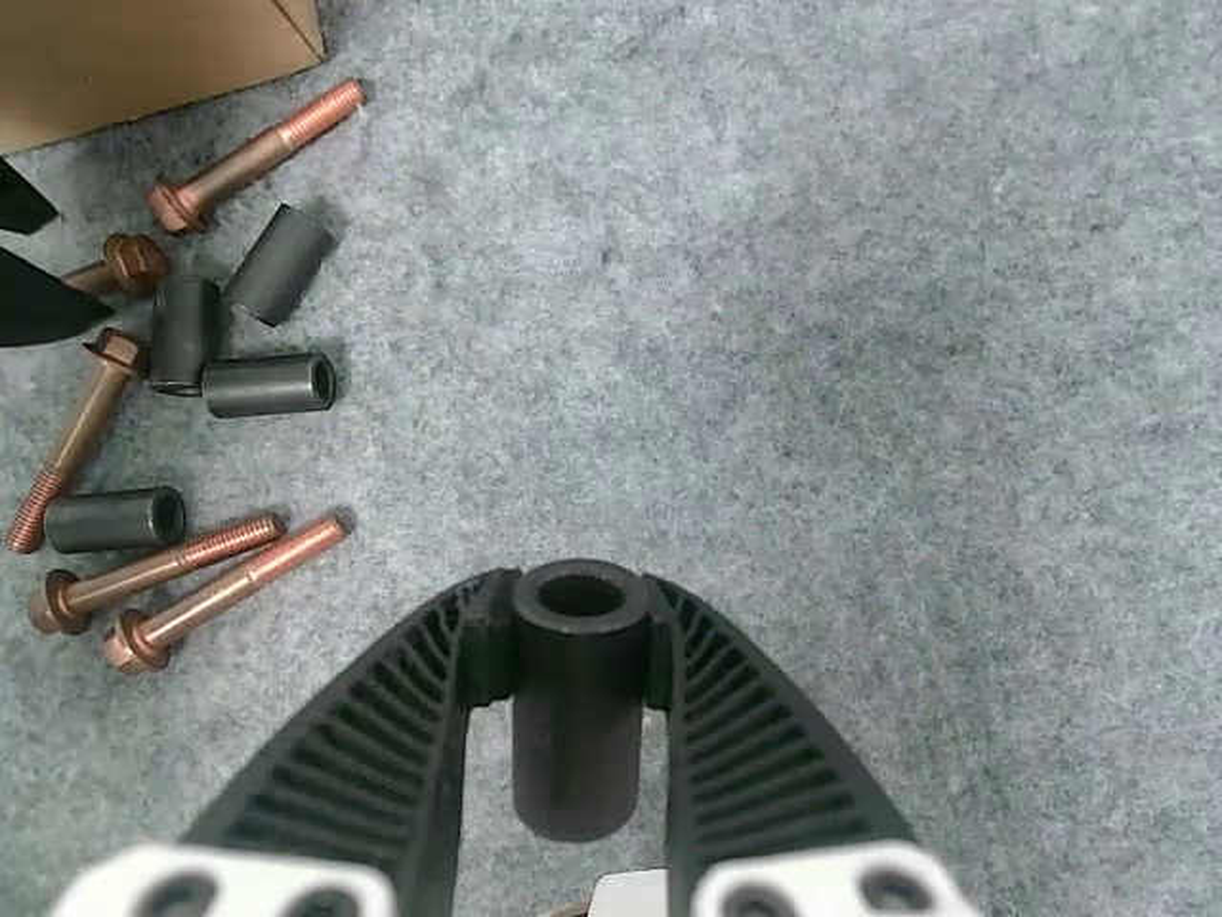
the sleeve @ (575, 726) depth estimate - 12 cm.
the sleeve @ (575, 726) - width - 2 cm.
